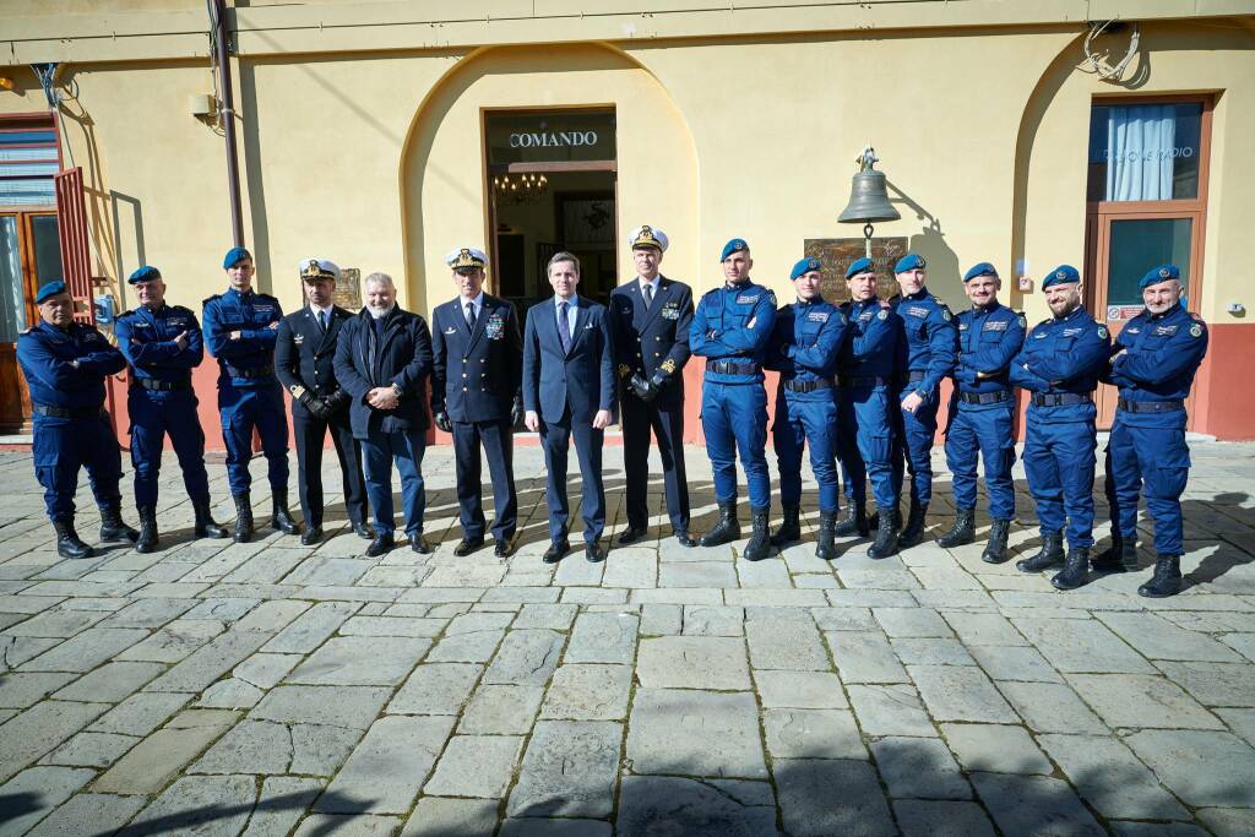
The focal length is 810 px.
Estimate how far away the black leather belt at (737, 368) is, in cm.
500.4
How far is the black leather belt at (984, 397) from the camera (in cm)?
493.0
